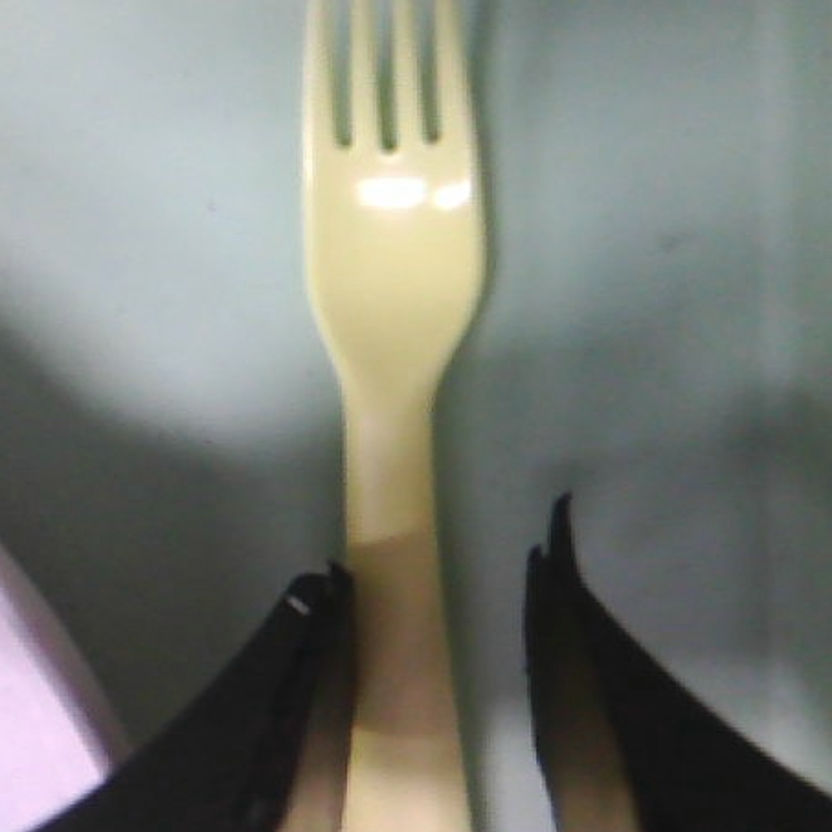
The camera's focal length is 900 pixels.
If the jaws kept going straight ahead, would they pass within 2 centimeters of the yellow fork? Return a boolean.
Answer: False
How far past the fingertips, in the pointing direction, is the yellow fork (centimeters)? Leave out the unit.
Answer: 2.5
